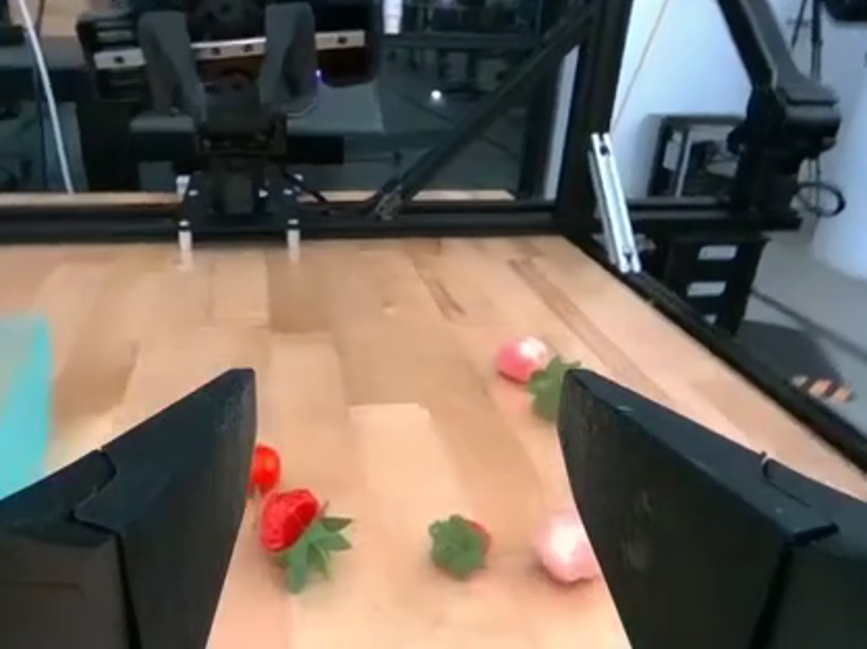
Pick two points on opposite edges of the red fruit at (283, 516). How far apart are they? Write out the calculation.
Physical size ≈ 2.9 cm
Opposite edges: (261, 543), (306, 491)
Size in the image = √((306 - 261)² + (543 - 491)²) = 69 px
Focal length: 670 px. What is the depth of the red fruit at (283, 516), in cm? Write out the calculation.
Distance from the camera = focal length × physical size / size in the image = 670 × 2.9 / 69 = 28.2 cm
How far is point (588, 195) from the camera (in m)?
0.72
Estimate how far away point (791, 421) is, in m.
0.42
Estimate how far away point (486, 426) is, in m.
0.41
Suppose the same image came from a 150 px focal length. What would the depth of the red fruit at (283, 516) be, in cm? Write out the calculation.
Distance from the camera = focal length × physical size / size in the image = 150 × 2.9 / 69 = 6.3 cm
